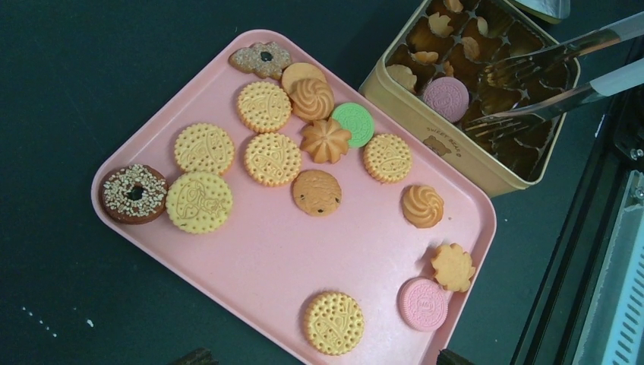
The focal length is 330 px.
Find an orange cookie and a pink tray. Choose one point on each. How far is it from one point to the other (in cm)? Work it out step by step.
Orange cookie: at (455, 270), depth ≈ 29.7 cm
Pink tray: at (280, 255), depth ≈ 27.0 cm
Gap across the image ≈ 15.5 cm
Depth gap = 29.7 - 27.0 = 2.7 cm
Total distance = √(gap across the image² + depth gap²) = √(15.5² + 2.7²) = 15.7 cm
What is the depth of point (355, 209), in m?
0.30
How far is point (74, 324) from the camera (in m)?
0.22
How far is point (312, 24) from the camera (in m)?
0.34
